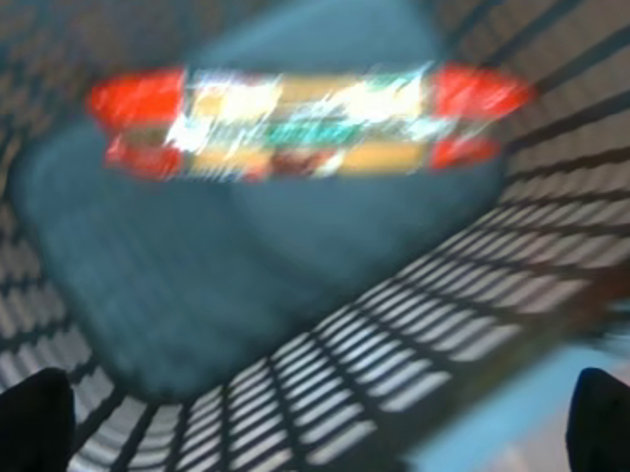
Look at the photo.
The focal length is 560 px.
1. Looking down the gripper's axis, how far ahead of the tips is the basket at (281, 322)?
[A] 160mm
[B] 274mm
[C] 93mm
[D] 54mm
[B] 274mm
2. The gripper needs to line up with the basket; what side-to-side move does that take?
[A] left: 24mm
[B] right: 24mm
[A] left: 24mm
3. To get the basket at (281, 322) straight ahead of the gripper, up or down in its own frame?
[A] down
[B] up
[A] down
